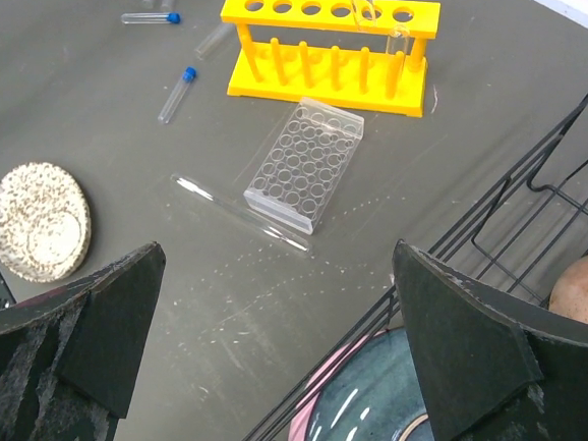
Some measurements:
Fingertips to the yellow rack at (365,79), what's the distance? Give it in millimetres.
344 millimetres
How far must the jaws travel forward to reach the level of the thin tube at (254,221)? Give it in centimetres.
18.0 centimetres
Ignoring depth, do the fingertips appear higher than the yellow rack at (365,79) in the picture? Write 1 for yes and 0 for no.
0
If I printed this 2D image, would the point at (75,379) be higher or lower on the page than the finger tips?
lower
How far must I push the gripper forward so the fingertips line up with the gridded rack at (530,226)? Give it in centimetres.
15.2 centimetres
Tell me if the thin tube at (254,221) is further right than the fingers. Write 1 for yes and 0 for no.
0
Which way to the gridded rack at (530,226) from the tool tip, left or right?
right
